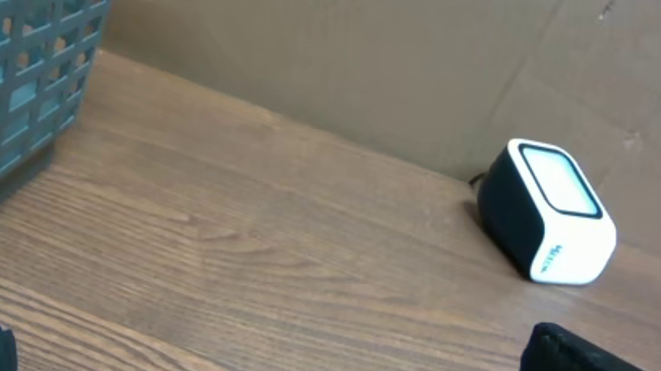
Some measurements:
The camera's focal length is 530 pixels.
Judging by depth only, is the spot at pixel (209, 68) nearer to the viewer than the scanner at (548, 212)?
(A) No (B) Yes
A
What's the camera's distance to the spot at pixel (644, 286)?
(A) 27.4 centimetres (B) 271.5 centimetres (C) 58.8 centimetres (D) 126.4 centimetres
C
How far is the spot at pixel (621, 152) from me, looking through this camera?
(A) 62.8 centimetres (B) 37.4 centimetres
A
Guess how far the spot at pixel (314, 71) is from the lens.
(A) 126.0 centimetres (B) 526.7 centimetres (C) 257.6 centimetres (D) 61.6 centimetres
D
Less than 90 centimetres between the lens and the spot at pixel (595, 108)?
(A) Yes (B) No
A
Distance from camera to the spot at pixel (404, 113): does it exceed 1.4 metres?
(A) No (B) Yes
A
